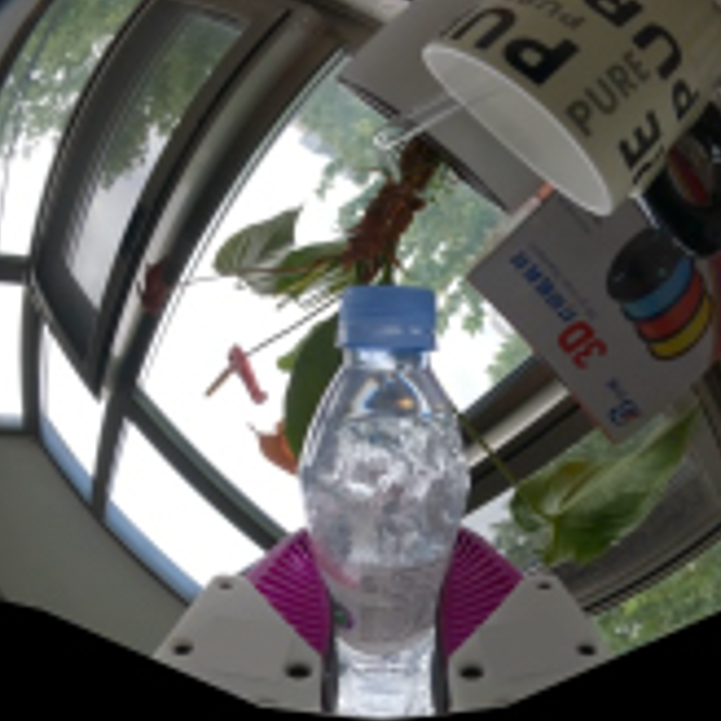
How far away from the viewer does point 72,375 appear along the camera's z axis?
1.136 metres

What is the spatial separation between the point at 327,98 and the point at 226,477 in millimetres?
969

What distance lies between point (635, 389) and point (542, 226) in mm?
155

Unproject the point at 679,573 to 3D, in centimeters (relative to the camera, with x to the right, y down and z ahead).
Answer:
(79.9, 53.8, 58.3)

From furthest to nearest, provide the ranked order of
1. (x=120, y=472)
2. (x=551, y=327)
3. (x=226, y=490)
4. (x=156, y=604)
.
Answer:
1. (x=156, y=604)
2. (x=120, y=472)
3. (x=226, y=490)
4. (x=551, y=327)

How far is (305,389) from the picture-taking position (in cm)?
26.6

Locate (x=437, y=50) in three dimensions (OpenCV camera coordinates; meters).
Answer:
(0.023, -0.101, 0.092)

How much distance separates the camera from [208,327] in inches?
33.04

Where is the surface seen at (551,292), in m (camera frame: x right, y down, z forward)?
(0.139, -0.051, 0.255)

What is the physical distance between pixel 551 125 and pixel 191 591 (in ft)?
6.648

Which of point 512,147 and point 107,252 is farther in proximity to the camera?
point 107,252

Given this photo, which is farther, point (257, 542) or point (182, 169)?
point (257, 542)

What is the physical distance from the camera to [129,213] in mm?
762

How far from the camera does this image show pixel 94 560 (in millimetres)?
1361

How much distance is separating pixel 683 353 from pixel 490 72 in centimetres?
28.7

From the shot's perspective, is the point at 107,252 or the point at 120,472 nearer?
the point at 107,252

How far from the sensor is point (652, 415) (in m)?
0.259

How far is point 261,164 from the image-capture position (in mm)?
661

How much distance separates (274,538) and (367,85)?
109.3 cm

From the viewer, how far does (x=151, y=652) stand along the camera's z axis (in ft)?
3.976

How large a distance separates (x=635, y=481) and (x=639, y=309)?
14.5 cm

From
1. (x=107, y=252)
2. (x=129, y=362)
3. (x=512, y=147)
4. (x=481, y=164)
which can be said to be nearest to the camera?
(x=512, y=147)

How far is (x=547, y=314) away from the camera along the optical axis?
262 mm
